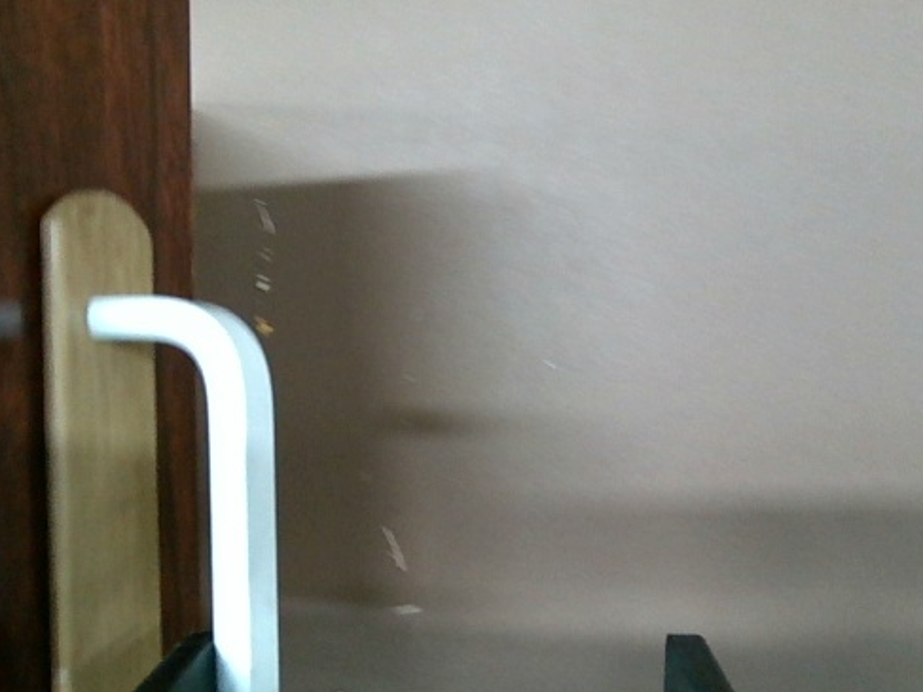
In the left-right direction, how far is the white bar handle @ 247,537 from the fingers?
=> 36mm to the left
